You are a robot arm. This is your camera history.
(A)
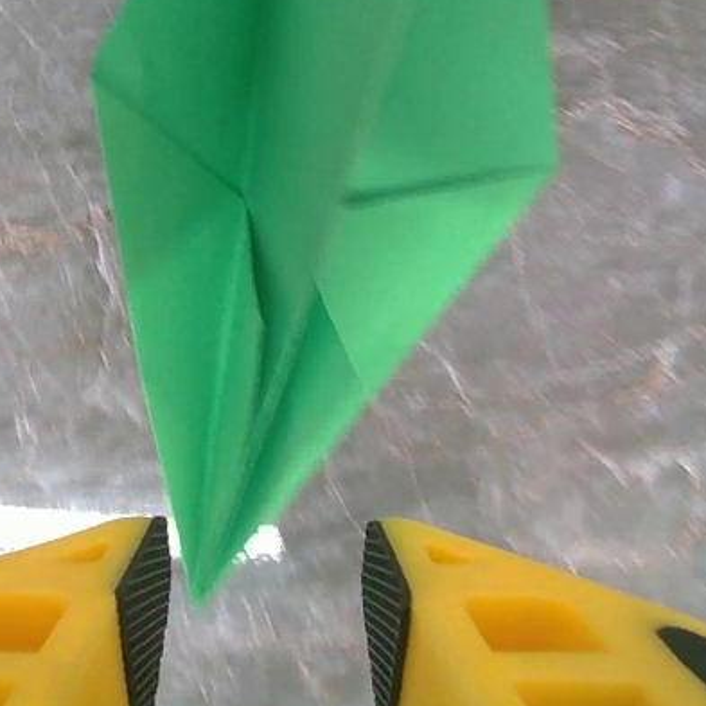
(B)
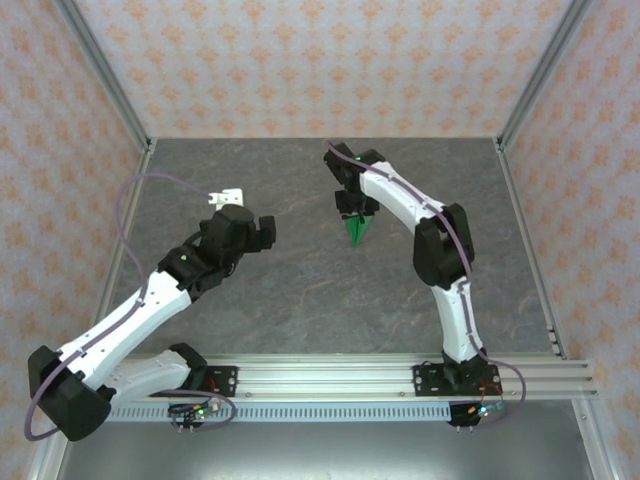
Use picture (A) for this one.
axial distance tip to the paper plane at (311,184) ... 6 cm
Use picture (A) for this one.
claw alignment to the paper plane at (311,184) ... Right by 1 cm, then up by 3 cm
